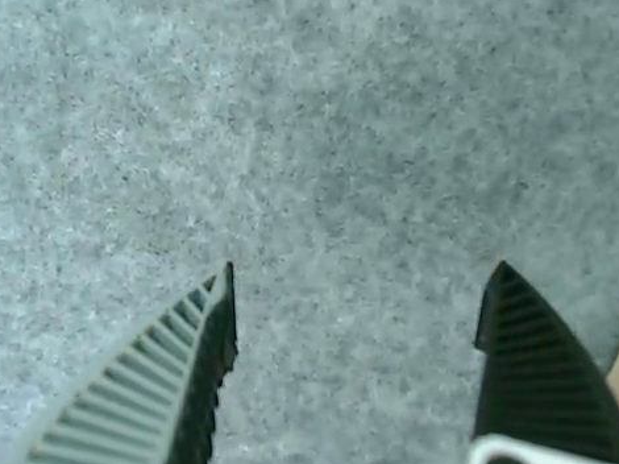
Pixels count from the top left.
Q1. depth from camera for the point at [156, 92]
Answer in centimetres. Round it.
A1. ~15 centimeters

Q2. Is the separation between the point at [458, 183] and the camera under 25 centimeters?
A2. Yes

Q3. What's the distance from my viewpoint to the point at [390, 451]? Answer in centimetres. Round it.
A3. ~18 centimeters

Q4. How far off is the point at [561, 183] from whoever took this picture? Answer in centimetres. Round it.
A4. ~16 centimeters

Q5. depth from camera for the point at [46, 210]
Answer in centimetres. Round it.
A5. ~16 centimeters

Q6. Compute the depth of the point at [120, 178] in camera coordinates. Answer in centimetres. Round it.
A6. ~16 centimeters

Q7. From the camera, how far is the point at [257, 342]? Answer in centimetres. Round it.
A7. ~17 centimeters

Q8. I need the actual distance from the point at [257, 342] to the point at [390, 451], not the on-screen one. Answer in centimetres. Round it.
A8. ~5 centimeters

